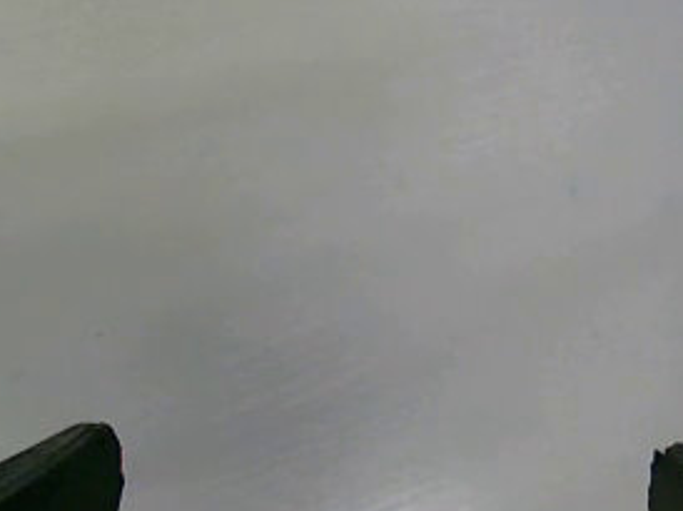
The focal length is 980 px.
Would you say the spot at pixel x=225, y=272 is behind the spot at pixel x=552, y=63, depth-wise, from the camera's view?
no
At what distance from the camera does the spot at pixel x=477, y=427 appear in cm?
approximately 36.4 cm
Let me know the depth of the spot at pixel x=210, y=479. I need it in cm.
approximately 31.9 cm
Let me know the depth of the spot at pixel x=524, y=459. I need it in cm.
approximately 37.3 cm
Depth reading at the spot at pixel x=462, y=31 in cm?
approximately 36.7 cm
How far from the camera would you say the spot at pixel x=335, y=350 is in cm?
approximately 34.0 cm
